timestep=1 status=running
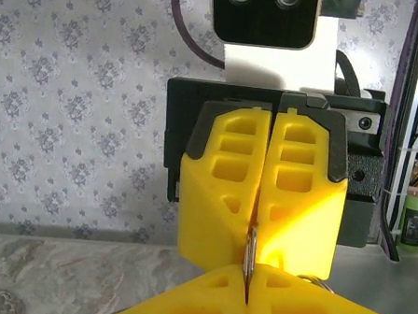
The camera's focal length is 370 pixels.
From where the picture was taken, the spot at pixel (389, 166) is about 65.2 centimeters away.
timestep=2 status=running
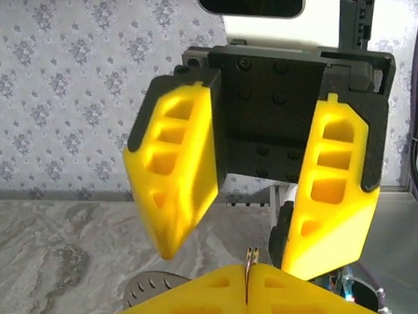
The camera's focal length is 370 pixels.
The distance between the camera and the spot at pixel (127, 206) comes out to 75.0 centimeters.
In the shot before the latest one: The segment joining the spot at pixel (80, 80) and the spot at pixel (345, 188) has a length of 64.0 centimeters.
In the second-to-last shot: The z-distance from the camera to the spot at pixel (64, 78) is 66.9 centimeters.
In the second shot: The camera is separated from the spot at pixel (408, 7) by 59.7 centimeters.
